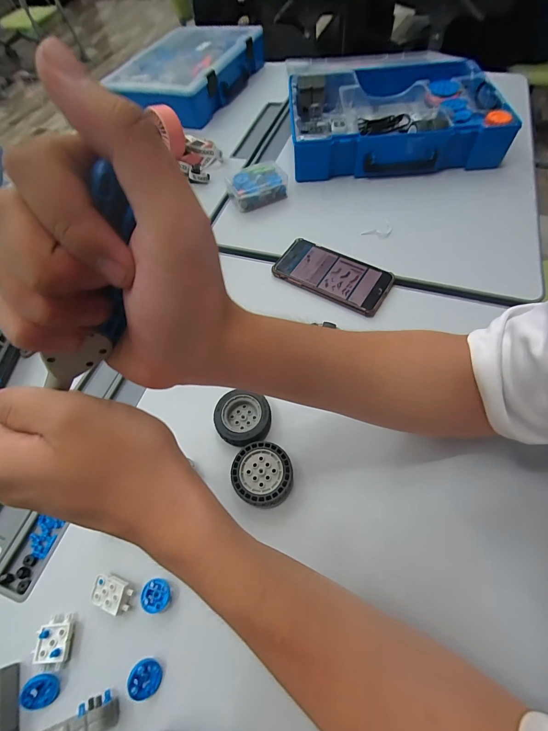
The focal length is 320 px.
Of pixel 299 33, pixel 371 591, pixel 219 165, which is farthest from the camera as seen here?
pixel 299 33

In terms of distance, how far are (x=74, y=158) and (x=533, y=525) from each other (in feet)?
1.419

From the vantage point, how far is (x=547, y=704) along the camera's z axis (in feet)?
0.772

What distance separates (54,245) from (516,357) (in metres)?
0.292

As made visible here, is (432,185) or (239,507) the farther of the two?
(432,185)

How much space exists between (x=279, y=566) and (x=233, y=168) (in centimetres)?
68.2

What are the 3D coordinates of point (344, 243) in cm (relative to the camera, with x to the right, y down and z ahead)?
(12.2, -21.1, 56.1)

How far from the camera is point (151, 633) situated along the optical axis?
0.273 meters

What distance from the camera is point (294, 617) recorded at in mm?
169

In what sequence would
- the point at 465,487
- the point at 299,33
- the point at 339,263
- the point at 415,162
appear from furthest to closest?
the point at 299,33 → the point at 415,162 → the point at 339,263 → the point at 465,487

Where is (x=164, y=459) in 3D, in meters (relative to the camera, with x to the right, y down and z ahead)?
(-0.058, 0.050, 0.171)

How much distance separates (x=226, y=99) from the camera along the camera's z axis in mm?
765

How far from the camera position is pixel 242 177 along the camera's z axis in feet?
1.790

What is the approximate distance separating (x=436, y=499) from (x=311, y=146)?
1.784ft

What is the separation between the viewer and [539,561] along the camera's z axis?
0.959 feet

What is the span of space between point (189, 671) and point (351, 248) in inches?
22.99

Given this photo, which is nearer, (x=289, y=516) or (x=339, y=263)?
(x=289, y=516)

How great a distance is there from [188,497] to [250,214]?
506 mm

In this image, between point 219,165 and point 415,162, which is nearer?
point 415,162

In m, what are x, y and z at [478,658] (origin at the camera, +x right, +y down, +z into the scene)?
(0.161, 0.230, 0.255)

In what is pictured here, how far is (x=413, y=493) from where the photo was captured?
1.077 feet

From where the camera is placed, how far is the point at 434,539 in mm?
311

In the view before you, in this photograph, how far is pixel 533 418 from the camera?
25.0cm
